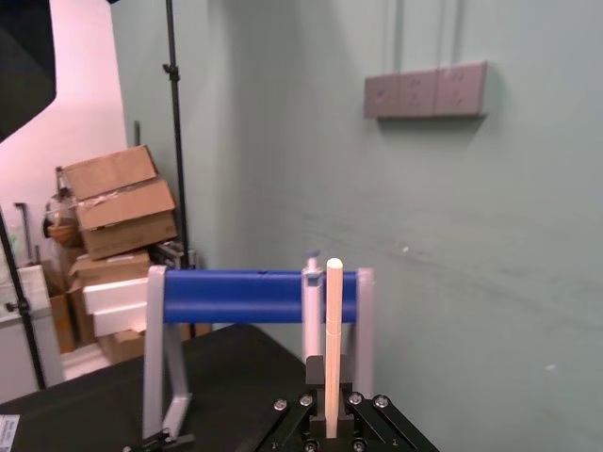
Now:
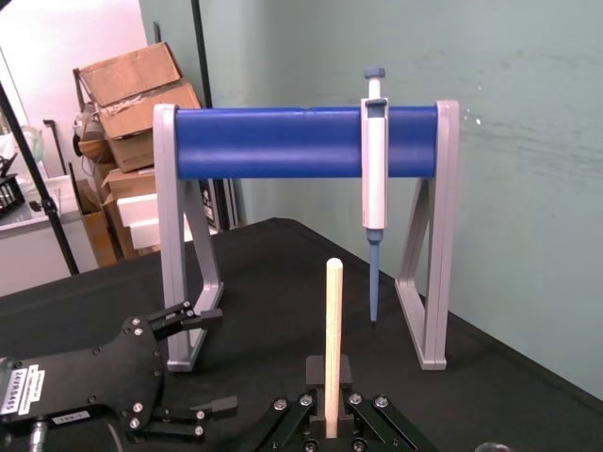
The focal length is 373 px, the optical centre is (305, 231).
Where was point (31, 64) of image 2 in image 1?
[11, 153]
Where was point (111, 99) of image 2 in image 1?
[89, 194]
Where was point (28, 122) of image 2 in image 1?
[1, 206]
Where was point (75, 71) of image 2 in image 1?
[58, 168]
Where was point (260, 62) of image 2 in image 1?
[230, 172]
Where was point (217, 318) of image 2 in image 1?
[189, 442]
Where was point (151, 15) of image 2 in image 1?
[132, 112]
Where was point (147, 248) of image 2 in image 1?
[109, 335]
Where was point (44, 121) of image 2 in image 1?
[15, 204]
